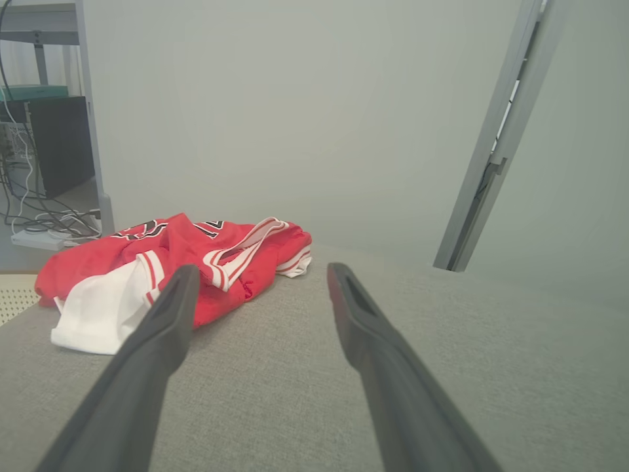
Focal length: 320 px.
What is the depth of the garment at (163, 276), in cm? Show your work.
True span ≈ 27.1 cm
Opposite edges: (60, 310), (305, 232)
Span in the image = sqrt((305 - 60)^2 + (310 - 232)^2) = 257 px
Depth = focal length * true span / span in the image = 320 * 27.1 / 257 = 33.7 cm
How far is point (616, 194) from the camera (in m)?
0.57
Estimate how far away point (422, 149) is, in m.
0.65
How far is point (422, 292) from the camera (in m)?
0.38
